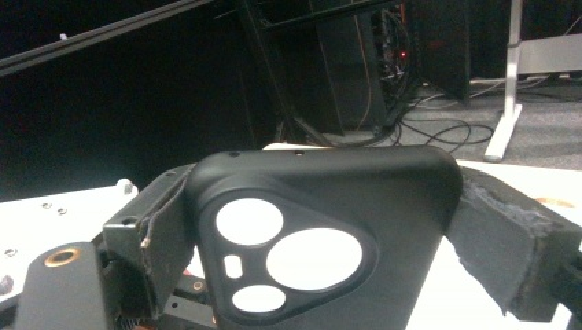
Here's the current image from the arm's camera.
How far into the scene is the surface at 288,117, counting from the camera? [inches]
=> That's 65.7 inches.
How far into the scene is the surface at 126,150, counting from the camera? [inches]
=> That's 42.5 inches.
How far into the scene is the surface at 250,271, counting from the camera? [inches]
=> That's 3.5 inches.
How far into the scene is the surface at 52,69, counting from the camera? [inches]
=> That's 35.1 inches.
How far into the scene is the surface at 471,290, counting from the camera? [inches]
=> That's 11.5 inches.
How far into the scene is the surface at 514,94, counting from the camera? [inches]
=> That's 56.6 inches.
